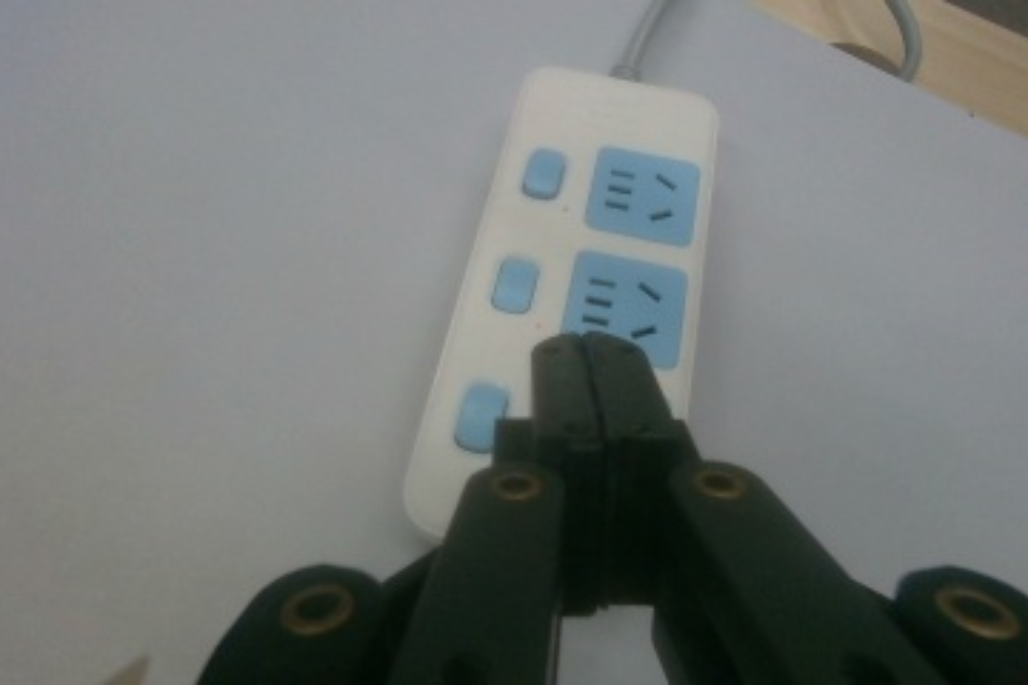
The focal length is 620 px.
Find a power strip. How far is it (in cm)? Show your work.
Location: (566, 241)
Edge pixels: (462, 287), (693, 353)
Apparent size = √((693 - 462)² + (353 - 287)²) = 240 px
Physical size ≈ 7.1 cm
Distance from the camera = focal length · physical size / apparent size = 620 · 7.1 / 240 = 18.3 cm
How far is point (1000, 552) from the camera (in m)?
0.191
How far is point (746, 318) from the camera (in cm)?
22.0
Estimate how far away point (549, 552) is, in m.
0.062
